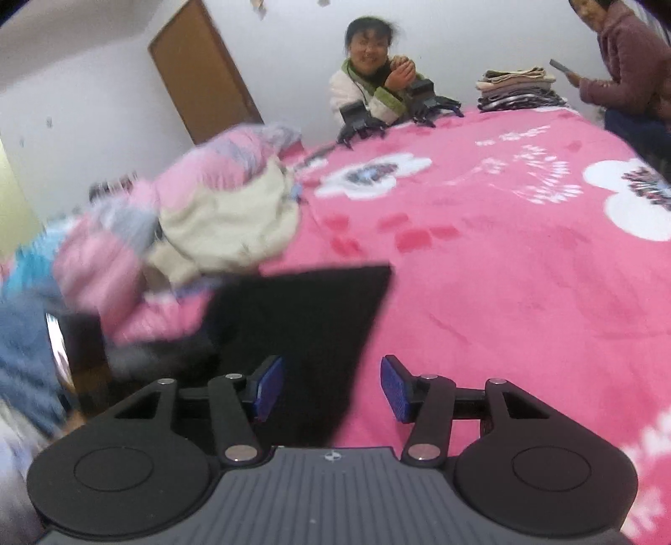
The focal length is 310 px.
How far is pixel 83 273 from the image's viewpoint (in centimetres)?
42.3

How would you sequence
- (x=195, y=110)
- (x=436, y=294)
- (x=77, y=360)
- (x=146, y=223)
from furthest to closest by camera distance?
(x=195, y=110), (x=146, y=223), (x=436, y=294), (x=77, y=360)

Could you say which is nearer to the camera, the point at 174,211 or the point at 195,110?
the point at 174,211

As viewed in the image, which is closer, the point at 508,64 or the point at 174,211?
the point at 174,211

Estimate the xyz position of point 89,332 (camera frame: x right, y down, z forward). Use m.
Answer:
(-0.163, 0.030, 0.161)

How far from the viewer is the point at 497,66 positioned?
1.129m

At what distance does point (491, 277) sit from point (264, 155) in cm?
114.0

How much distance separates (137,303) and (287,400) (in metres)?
0.456

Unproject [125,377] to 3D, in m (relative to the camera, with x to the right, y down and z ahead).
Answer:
(-0.150, 0.065, 0.183)

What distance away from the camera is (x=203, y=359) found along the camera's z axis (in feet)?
0.785

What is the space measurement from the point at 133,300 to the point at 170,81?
8.652 ft

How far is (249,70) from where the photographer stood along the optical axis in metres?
1.766

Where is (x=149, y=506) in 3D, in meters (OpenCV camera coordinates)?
(-0.031, 0.037, 0.036)

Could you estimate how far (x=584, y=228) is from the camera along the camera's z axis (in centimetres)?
21.6

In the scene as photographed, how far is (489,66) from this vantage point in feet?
3.787

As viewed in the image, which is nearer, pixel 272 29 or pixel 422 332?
pixel 422 332

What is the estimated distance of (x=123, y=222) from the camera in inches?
21.00

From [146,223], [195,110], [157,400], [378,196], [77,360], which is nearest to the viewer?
[157,400]

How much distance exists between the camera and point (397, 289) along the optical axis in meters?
0.273

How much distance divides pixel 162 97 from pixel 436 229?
2920 millimetres

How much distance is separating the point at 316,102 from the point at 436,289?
6.365ft

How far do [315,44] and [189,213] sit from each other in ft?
5.234

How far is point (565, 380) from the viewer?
0.135 metres
